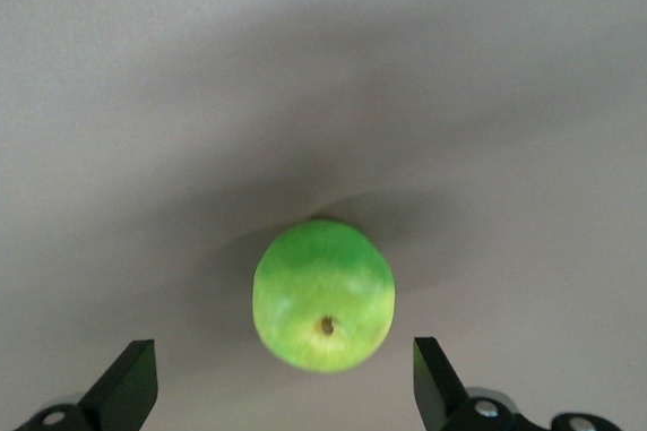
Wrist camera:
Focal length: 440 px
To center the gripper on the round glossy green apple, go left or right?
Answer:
right
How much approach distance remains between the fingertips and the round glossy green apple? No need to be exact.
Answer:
6 cm
